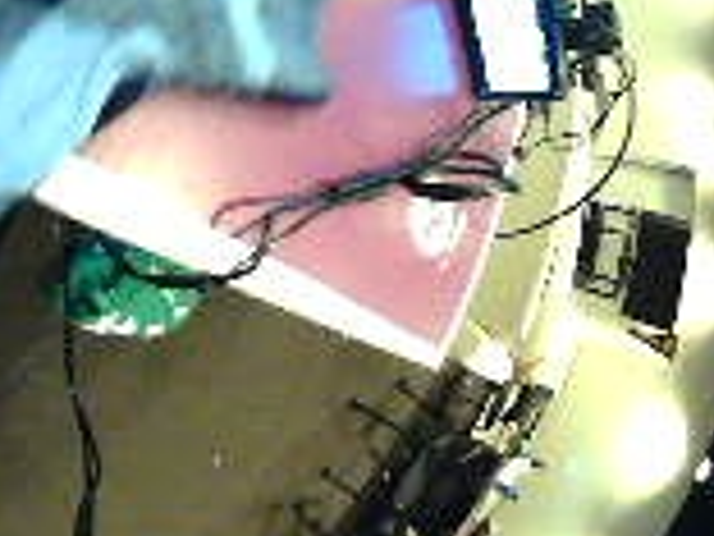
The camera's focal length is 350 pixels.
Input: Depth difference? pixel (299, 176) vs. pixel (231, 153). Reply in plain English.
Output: Pixel (299, 176) is farther by 3.9 cm.
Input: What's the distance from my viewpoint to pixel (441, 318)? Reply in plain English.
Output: Looks like 41.0 cm.
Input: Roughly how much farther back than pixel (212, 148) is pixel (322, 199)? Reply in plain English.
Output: Depth difference is 4.6 cm.
